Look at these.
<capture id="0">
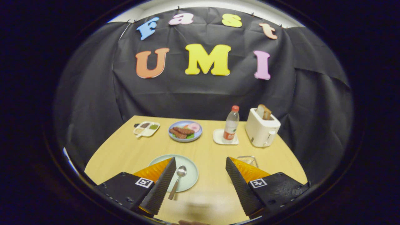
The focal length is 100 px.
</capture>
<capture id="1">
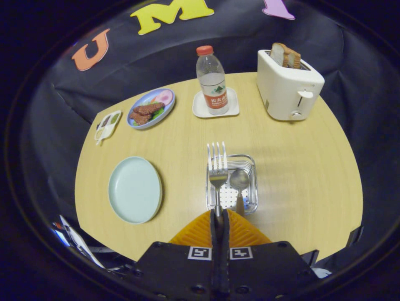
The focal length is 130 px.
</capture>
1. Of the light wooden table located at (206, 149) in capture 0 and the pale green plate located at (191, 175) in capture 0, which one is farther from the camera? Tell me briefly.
My answer is the light wooden table.
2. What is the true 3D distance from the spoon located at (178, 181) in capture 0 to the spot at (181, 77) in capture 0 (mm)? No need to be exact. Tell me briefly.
It's about 756 millimeters.
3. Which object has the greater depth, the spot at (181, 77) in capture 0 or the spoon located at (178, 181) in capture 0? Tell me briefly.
The spot at (181, 77) in capture 0 is more distant.
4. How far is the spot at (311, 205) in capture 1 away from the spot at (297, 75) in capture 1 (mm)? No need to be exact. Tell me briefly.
Roughly 324 millimeters.
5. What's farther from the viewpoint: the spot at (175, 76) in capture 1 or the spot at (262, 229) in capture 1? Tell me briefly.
the spot at (175, 76) in capture 1
